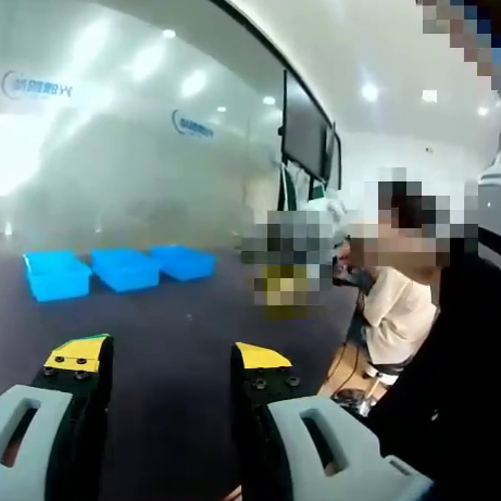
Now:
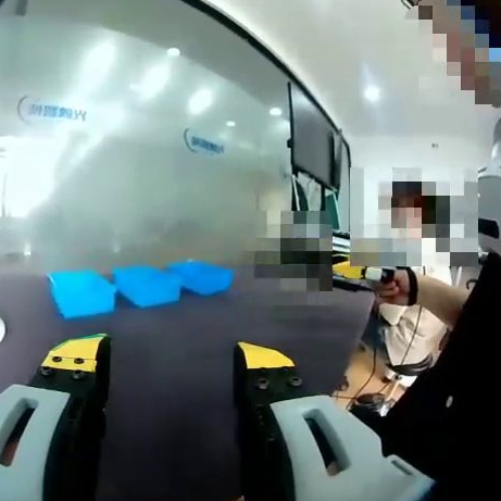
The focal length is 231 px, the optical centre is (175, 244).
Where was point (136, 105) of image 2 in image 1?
[127, 85]
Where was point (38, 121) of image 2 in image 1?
[23, 96]
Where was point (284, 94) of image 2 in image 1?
[278, 82]
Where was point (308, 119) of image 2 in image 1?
[301, 109]
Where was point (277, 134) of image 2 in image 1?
[269, 121]
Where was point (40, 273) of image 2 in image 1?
[16, 254]
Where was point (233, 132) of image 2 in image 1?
[223, 116]
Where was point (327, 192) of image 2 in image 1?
[316, 183]
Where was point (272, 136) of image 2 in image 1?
[263, 123]
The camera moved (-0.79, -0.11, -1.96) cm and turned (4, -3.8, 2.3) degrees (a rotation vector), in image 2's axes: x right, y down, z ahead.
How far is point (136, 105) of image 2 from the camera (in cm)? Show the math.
Match in image 1: (127, 85)
Lens distortion: too large to triangulate
Estimated depth: about 73.2 cm
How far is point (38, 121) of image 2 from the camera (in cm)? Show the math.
Match in image 1: (23, 96)
Lens distortion: too large to triangulate
Estimated depth: about 54.8 cm
